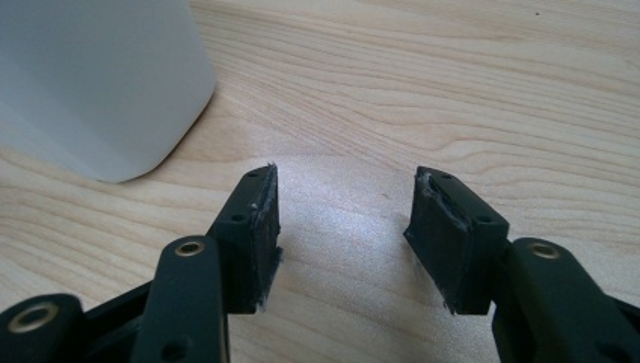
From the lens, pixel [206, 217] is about 0.119 meters away.
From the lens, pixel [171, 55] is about 0.113 meters away.
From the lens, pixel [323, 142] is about 0.132 meters away.
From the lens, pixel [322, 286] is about 0.105 meters away.
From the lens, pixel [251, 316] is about 0.101 meters away.
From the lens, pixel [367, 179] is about 0.123 meters away.
